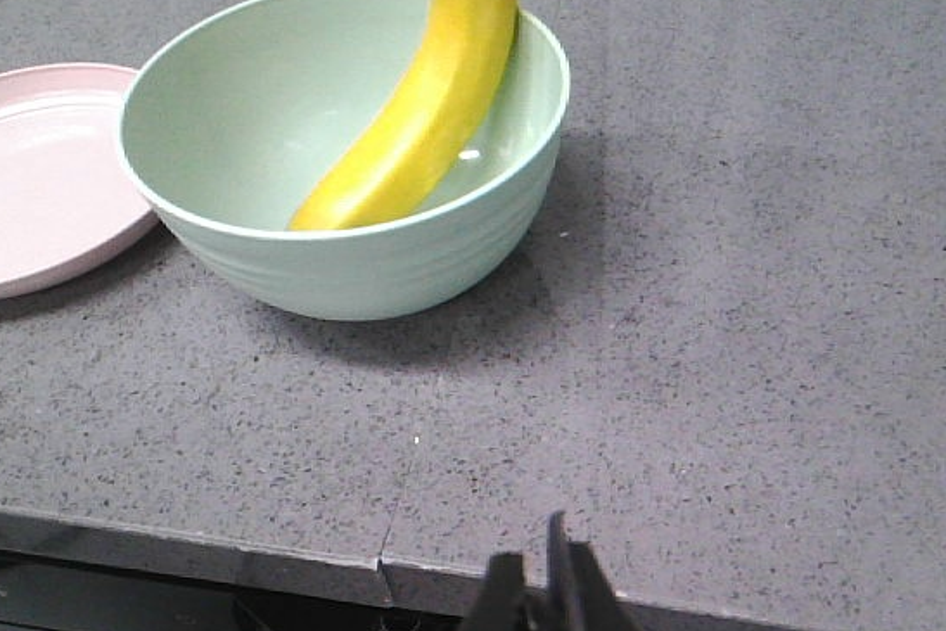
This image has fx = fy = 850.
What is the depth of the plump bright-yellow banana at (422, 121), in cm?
39.7
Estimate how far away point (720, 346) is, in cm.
40.0
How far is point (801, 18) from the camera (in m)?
0.581
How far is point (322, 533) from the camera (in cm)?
34.5
